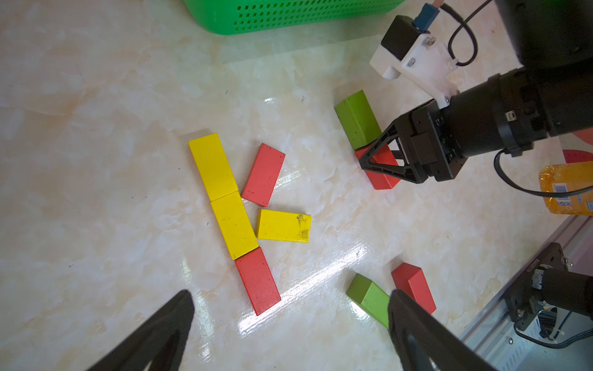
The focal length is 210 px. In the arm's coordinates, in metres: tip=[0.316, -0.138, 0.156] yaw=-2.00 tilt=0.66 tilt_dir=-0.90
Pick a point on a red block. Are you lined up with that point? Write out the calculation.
Red block: pixel (252, 264)
Where the gripper would land if lowered straight down: (252, 246)
Offset right in the picture ≈ 0.001 m
Offset up in the picture ≈ -0.017 m
Picture right, in the arm's axes = (cos(yaw), sin(yaw)) = (cos(-2.00), sin(-2.00)) = (-0.416, -0.909)
Picture up, in the arm's axes = (-sin(yaw), cos(yaw)) = (0.909, -0.416)
Move = offset right · picture right + offset up · picture up = 0.001 · (-0.416, -0.909) + (-0.017) · (0.909, -0.416) = (-0.016, 0.006) m
Target = tip + move = (0.316, -0.138) + (-0.016, 0.006) = (0.300, -0.132) m
Distance to move = √((-0.016)² + 0.006²) = 0.017 m
Lined up (within 0.02 m)? 0.017 < 0.02, so yes
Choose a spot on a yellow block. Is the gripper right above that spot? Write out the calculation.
Yellow block: pixel (208, 155)
Where the gripper would land if lowered straight down: (252, 246)
Offset right in the picture ≈ -0.044 m
Offset up in the picture ≈ 0.087 m
Picture right, in the arm's axes = (cos(yaw), sin(yaw)) = (cos(-2.00), sin(-2.00)) = (-0.416, -0.909)
Picture up, in the arm's axes = (-sin(yaw), cos(yaw)) = (0.909, -0.416)
Move = offset right · picture right + offset up · picture up = -0.044 · (-0.416, -0.909) + 0.087 · (0.909, -0.416) = (0.097, 0.004) m
Target = tip + move = (0.316, -0.138) + (0.097, 0.004) = (0.413, -0.134) m
Distance to move = √(0.097² + 0.004²) = 0.097 m
Lined up (within 0.02 m)? 0.097 ≥ 0.02, so no
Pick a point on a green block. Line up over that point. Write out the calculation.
Green block: pixel (353, 110)
Where the gripper would land if lowered straight down: (252, 246)
Offset right in the picture ≈ 0.120 m
Offset up in the picture ≈ 0.149 m
Picture right, in the arm's axes = (cos(yaw), sin(yaw)) = (cos(-2.00), sin(-2.00)) = (-0.416, -0.909)
Picture up, in the arm's axes = (-sin(yaw), cos(yaw)) = (0.909, -0.416)
Move = offset right · picture right + offset up · picture up = 0.120 · (-0.416, -0.909) + 0.149 · (0.909, -0.416) = (0.086, -0.171) m
Target = tip + move = (0.316, -0.138) + (0.086, -0.171) = (0.402, -0.309) m
Distance to move = √(0.086² + (-0.171)²) = 0.191 m
Lined up already (within 0.02 m)? 0.191 ≥ 0.02, so no
